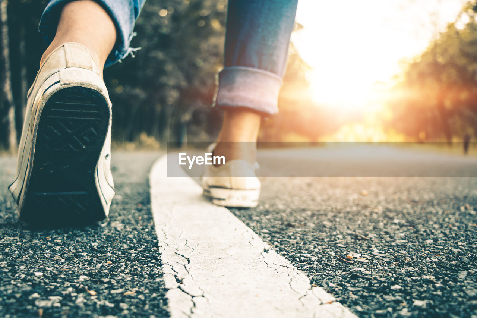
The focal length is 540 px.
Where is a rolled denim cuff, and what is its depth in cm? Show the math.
Location: (248, 89)
Edges: (217, 84), (278, 93)
Apparent size = √((278 − 217)² + (93 − 84)²) = 62 px
Physical size ≈ 11.3 cm
Distance = focal length × physical size ÷ apparent size = 540 × 11.3 ÷ 62 = 98.4 cm
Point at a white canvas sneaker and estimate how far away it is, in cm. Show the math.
Location: (66, 142)
Edges: (60, 223), (73, 44)
Apparent size = √((73 − 60)² + (223 − 44)²) = 179 px
Physical size ≈ 25.0 cm
Distance = focal length × physical size ÷ apparent size = 540 × 25.0 ÷ 179 = 75.4 cm
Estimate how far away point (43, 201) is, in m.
0.760
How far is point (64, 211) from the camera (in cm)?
77.2
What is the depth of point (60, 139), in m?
0.747
